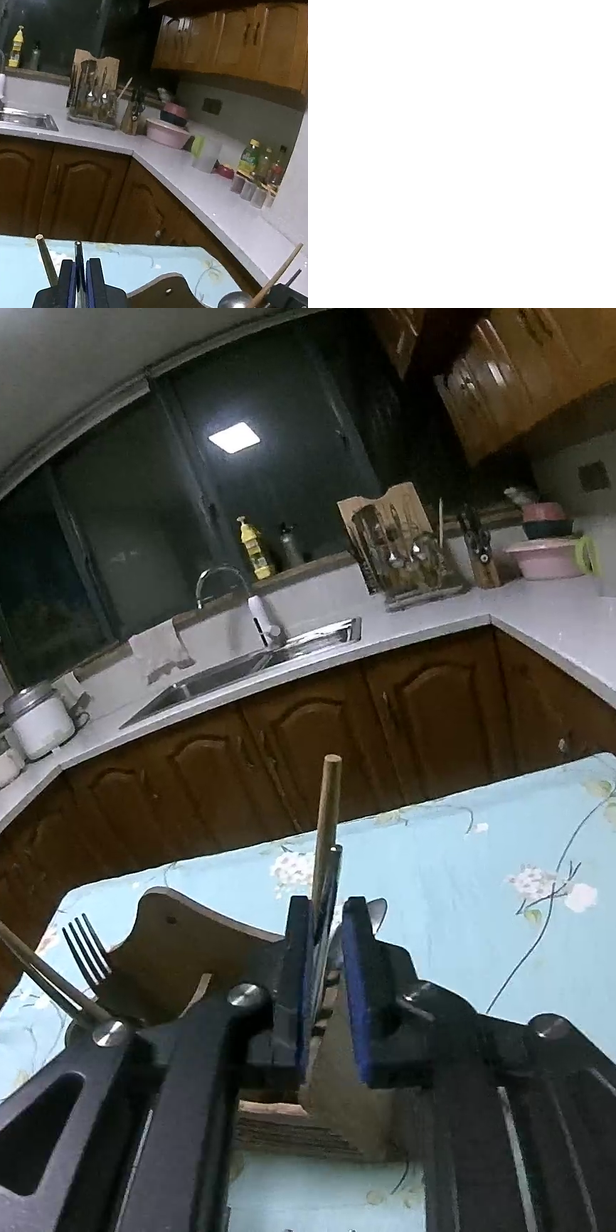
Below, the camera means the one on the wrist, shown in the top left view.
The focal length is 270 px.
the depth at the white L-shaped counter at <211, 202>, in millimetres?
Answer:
871 mm
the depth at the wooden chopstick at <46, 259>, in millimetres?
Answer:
119 mm
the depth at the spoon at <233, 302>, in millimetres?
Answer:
222 mm
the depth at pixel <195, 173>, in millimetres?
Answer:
1203 mm
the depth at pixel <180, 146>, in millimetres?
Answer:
1688 mm
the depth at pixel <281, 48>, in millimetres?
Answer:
895 mm
